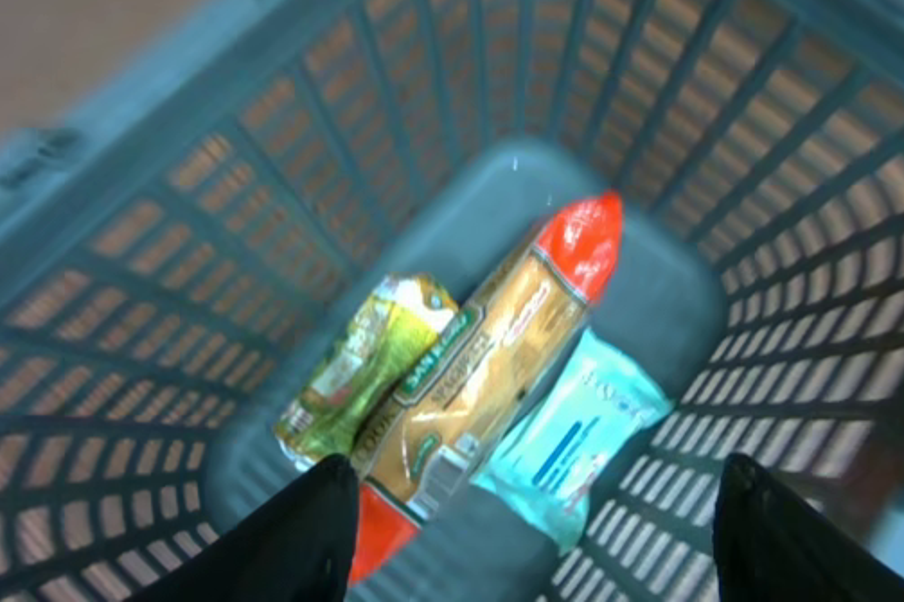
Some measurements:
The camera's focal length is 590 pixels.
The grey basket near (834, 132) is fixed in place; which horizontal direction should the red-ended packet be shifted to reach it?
right
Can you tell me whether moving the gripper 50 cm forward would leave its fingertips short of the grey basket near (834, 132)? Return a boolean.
False
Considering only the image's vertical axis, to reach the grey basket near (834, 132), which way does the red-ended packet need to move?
up
